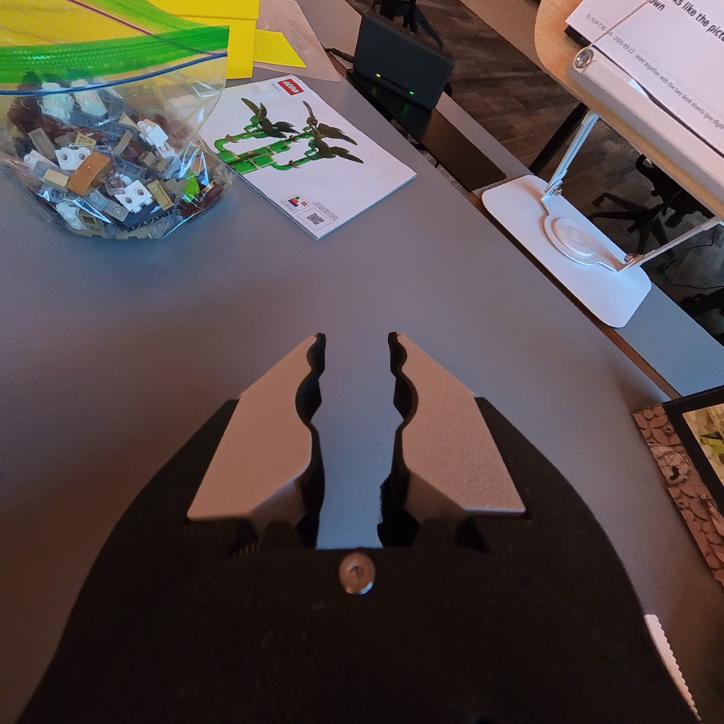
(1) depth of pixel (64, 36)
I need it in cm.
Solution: Approximately 13.6 centimeters.
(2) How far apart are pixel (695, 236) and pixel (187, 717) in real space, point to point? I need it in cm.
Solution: Approximately 379.1 centimeters.
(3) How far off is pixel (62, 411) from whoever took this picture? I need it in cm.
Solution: Approximately 15.6 centimeters.
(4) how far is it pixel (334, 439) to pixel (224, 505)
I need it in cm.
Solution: Approximately 13.0 centimeters.
